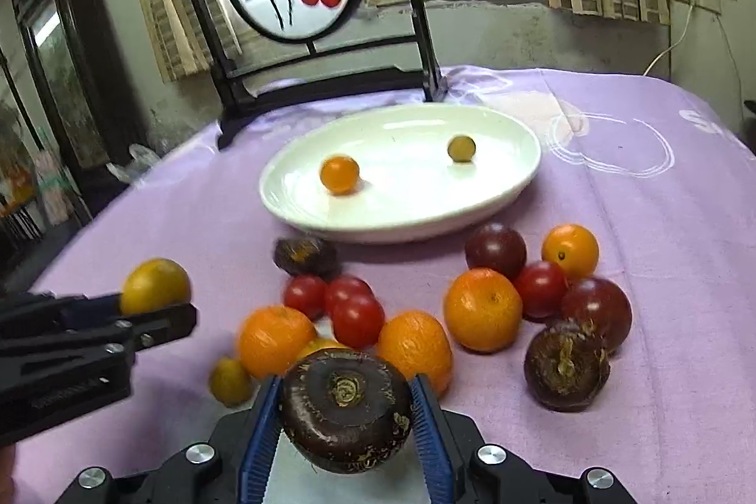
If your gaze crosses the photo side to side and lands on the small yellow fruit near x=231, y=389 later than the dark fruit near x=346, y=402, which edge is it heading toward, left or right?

left

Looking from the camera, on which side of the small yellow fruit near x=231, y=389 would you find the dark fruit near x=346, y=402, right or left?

right

